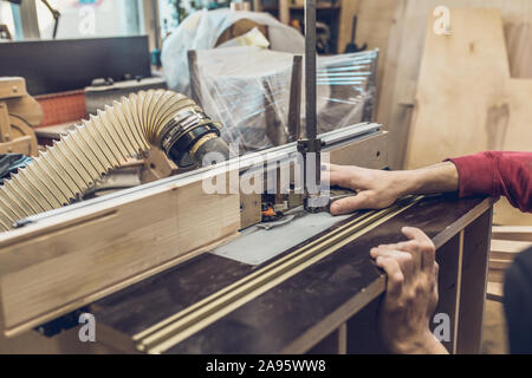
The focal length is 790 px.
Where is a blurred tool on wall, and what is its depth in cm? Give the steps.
Pixel: (354, 36)
Opposite edges: (352, 52), (355, 15)
Span in the image = sqrt((355 - 352)**2 + (52 - 15)**2) = 37 px
Physical span ~ 23.0 cm
Depth = focal length * physical span / span in the image = 790 * 23.0 / 37 = 491.1 cm
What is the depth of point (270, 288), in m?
1.856
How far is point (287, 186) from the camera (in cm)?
226.3
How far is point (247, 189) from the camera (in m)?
2.153
